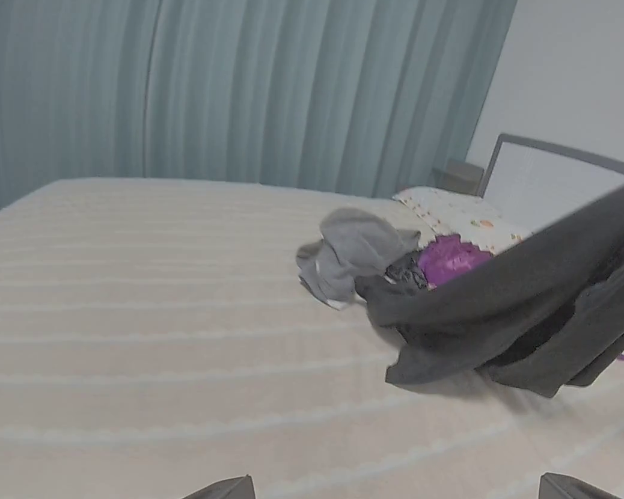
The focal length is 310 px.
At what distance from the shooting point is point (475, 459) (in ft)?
0.788

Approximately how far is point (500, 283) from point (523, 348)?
99mm

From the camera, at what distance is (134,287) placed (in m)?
0.501

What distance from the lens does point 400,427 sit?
0.286 metres

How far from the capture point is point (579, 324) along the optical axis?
20.1 centimetres

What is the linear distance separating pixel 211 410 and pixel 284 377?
9.2 centimetres

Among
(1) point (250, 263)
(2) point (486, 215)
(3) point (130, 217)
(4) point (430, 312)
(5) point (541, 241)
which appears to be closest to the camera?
(5) point (541, 241)

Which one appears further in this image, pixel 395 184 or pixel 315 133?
pixel 395 184

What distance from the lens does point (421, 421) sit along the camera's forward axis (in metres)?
0.292

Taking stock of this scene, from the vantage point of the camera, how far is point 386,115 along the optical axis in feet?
5.181

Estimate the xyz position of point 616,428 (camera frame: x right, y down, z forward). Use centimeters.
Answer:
(43.3, 23.9, 25.5)

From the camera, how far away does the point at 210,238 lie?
0.722m

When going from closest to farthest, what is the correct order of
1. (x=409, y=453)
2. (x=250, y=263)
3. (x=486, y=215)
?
1. (x=409, y=453)
2. (x=250, y=263)
3. (x=486, y=215)

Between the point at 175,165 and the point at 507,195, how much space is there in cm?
157.3

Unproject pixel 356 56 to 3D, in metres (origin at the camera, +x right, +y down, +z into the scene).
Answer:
(0.165, -0.950, 1.459)

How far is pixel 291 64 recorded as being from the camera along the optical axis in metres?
1.458

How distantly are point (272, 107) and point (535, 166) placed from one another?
1.215 meters

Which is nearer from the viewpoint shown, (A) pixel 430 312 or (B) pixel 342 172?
(A) pixel 430 312

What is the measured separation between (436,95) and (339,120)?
21.60 inches

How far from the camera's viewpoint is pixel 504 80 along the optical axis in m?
1.403

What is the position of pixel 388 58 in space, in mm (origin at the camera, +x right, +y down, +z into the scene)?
(321, -969, 1470)

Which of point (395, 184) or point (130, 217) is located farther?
point (395, 184)

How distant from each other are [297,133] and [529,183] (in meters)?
1.101
